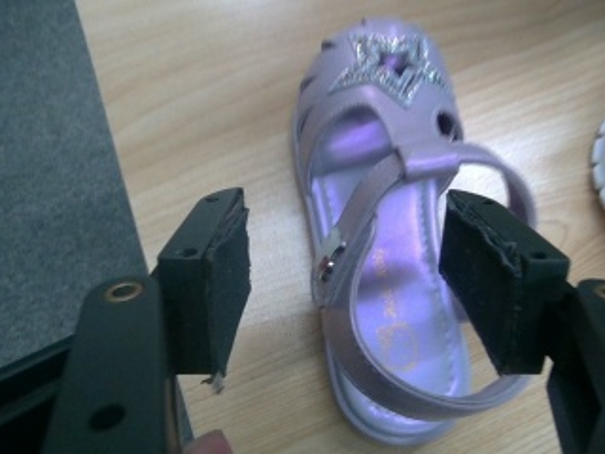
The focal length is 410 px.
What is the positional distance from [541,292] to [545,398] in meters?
0.118

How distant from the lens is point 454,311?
0.164 m

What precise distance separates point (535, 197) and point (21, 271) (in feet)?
2.881

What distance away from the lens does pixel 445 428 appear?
0.155 m

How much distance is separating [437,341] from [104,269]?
76.4 centimetres

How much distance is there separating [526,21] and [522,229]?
0.216 m

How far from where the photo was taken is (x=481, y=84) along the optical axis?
219mm

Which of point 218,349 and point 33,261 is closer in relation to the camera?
point 218,349

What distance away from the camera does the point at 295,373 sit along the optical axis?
0.530ft

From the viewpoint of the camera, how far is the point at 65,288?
2.554 feet

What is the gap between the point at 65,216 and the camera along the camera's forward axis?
82.5 centimetres

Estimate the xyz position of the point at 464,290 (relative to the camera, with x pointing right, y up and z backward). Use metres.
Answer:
(0.040, -0.016, -0.099)

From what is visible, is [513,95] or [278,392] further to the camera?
[513,95]

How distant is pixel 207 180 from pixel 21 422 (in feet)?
0.448

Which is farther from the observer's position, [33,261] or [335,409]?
[33,261]

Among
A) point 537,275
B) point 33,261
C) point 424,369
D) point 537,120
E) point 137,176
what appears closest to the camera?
point 537,275

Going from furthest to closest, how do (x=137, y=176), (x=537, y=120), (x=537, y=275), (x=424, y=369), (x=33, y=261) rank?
(x=33, y=261), (x=537, y=120), (x=137, y=176), (x=424, y=369), (x=537, y=275)

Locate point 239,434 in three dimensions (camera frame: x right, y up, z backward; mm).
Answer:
(-23, -77, -153)

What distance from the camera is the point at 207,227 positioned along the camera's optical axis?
0.289 ft

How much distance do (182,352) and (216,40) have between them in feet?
0.616

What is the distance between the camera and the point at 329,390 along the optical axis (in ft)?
0.525

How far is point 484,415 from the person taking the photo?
0.159 meters

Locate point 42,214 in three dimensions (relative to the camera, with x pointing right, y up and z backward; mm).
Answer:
(-511, 24, -825)
